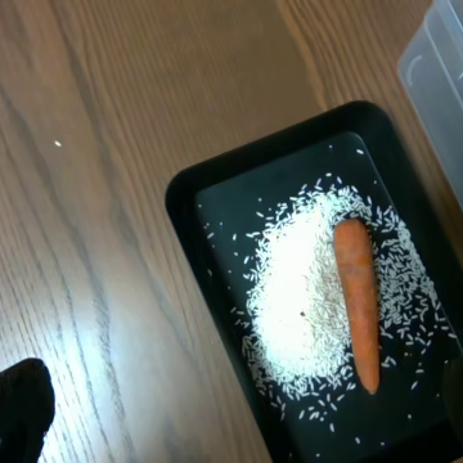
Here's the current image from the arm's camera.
Operator: Describe the carrot's position with the gripper's fingertips as the reference point: three values x, y, z in meters, camera axes x forward, y right, z down.
Robot: (0.230, 0.084, -0.024)
